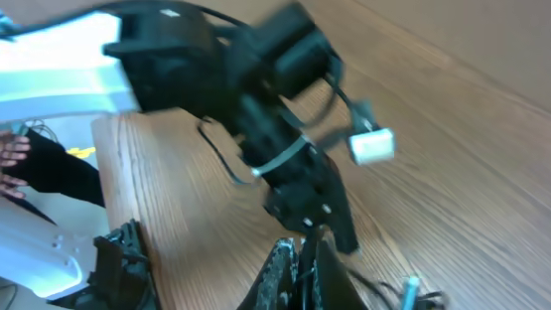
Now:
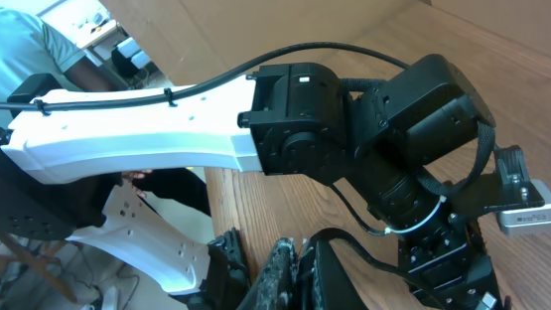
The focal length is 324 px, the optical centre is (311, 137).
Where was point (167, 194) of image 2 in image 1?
[51, 187]
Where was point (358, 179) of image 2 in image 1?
moved
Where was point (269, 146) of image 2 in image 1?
moved
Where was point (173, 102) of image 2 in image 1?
moved
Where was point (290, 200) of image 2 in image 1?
[197, 186]
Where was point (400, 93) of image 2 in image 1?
moved
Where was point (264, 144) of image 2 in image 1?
moved
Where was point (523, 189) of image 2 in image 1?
moved
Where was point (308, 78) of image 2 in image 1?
moved
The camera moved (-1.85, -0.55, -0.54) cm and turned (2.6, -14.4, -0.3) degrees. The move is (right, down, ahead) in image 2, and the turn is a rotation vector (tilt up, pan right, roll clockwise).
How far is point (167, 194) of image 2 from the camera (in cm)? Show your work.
In image 1: (51, 187)
Lens distortion: small
Corrected for the turn = (51, 187) rotated by (-2.6, 14.4, 0.3) degrees = (163, 193)
Parallax in x = 163 - 167 = -4 px, too small to triangulate
Estimated depth ≈ 123.2 cm
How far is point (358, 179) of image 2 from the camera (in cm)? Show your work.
In image 1: it moved, so can't triangulate
Estimated depth ≈ 25.7 cm
